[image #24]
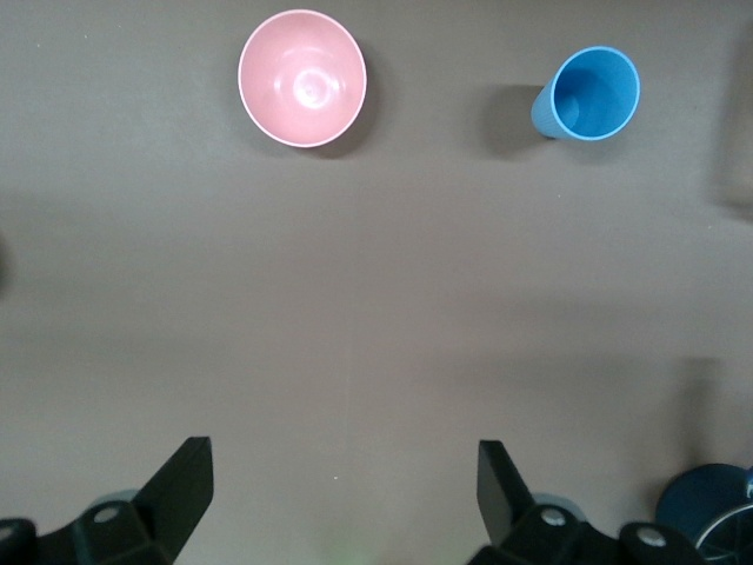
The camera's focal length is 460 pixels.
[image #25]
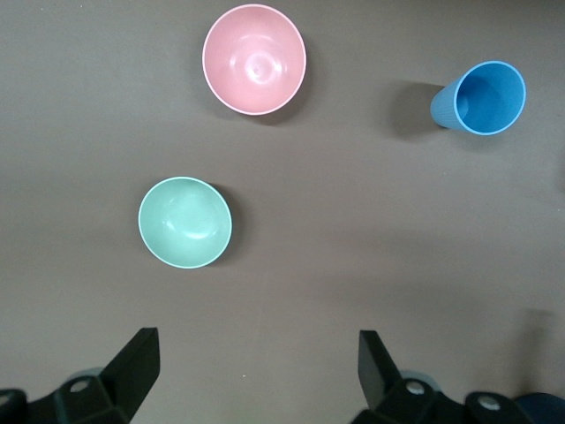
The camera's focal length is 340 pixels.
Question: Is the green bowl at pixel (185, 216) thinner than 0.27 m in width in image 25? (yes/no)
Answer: yes

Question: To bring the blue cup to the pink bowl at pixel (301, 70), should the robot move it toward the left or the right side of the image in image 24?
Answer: left

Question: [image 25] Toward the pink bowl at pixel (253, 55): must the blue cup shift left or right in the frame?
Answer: left

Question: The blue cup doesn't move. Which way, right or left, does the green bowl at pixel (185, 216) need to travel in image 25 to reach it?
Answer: right

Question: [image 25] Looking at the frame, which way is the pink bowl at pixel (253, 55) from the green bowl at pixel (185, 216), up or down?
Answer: up

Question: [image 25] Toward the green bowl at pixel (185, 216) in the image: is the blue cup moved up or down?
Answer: down

